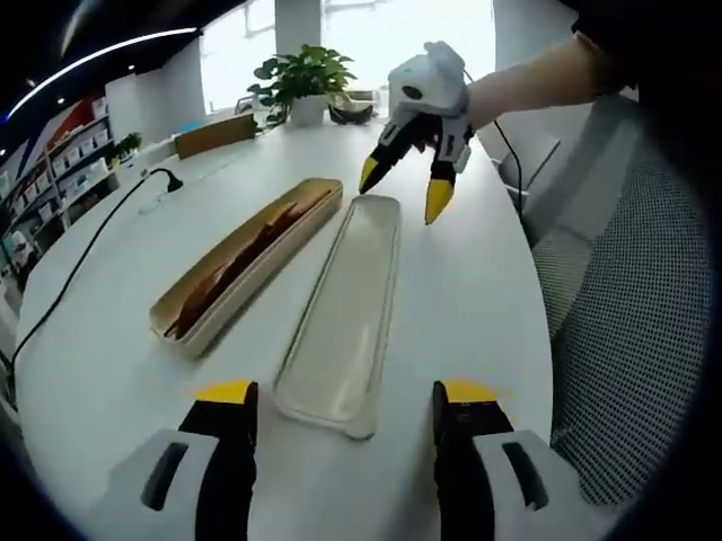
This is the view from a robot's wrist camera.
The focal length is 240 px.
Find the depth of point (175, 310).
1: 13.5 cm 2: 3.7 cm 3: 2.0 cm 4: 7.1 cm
1
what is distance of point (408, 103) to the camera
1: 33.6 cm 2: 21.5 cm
2
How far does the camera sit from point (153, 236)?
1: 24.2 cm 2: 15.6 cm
1
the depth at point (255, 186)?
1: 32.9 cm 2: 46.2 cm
1
